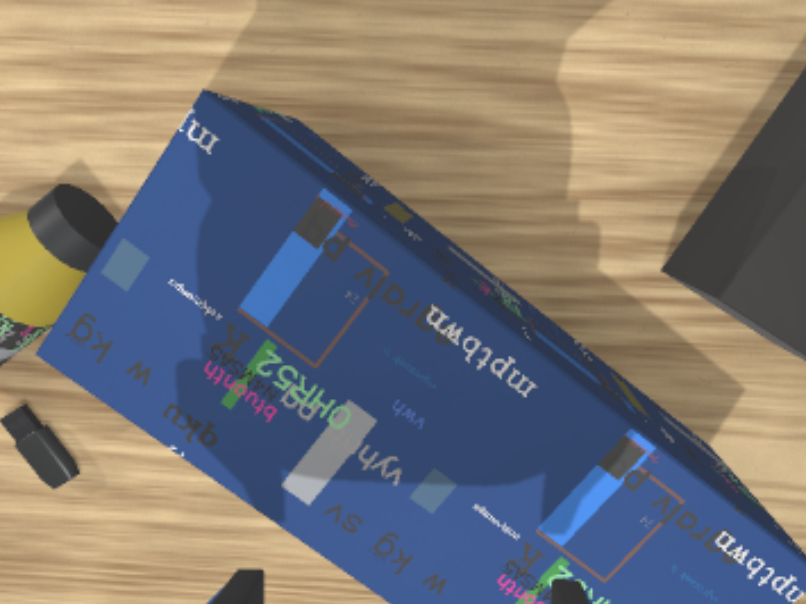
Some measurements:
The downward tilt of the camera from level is 78°.
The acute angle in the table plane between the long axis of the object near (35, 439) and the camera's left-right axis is 58°.
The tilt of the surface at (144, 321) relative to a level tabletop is 0°.
